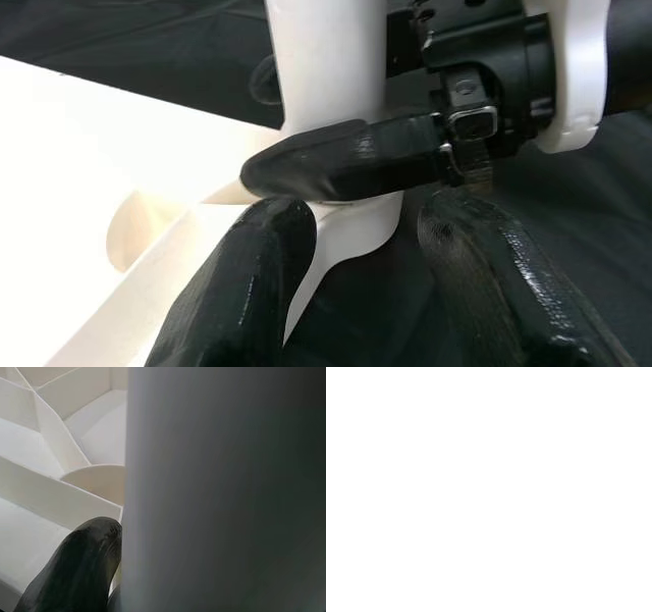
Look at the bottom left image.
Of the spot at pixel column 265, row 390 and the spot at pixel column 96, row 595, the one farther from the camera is the spot at pixel column 96, row 595.
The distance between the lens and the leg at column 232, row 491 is 5 cm.
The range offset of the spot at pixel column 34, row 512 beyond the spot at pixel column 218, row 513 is 9 cm.
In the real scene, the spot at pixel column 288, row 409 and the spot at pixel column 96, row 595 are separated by 5 cm, point to point.
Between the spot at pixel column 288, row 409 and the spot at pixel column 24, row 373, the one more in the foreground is the spot at pixel column 288, row 409.
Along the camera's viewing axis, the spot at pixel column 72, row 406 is 22 cm out.
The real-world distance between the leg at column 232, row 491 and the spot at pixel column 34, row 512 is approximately 12 cm.
